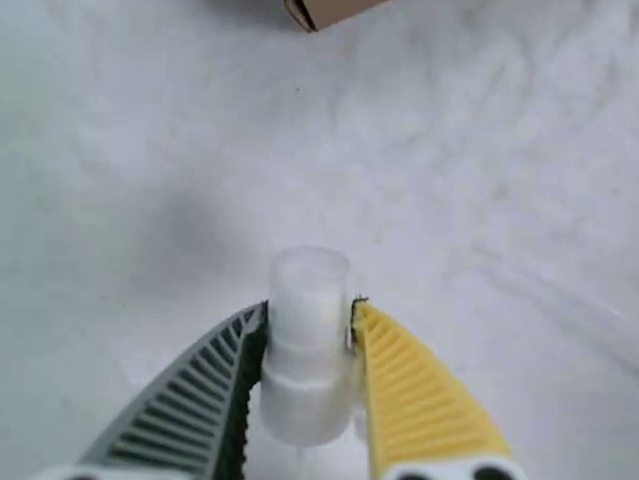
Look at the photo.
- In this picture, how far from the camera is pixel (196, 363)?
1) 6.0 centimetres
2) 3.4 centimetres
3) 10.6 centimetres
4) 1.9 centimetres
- 3
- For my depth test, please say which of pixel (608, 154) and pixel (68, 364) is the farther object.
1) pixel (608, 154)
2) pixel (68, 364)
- 2
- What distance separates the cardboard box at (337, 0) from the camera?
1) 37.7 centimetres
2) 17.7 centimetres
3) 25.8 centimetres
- 2
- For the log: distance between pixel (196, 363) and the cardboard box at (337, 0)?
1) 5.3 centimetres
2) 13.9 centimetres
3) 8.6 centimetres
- 2
